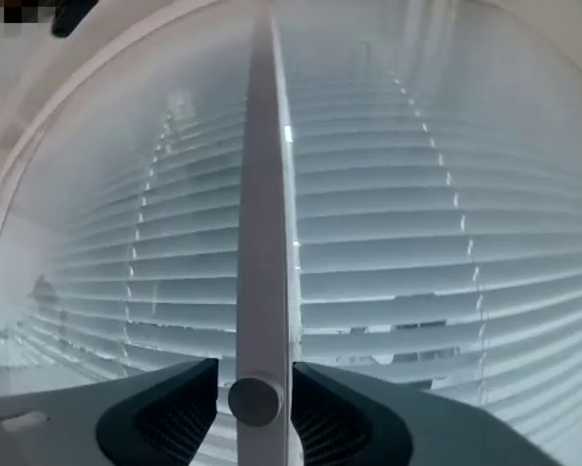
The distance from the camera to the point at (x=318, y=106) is 22.4 centimeters.
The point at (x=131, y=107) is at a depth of 34.8 centimeters.
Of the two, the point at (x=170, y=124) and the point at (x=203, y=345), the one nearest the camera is the point at (x=203, y=345).
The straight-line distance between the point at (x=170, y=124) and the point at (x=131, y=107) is 20.0 centimeters.
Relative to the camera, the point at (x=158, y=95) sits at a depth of 33.7 centimeters.
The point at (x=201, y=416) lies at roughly 6.2 centimeters from the camera.
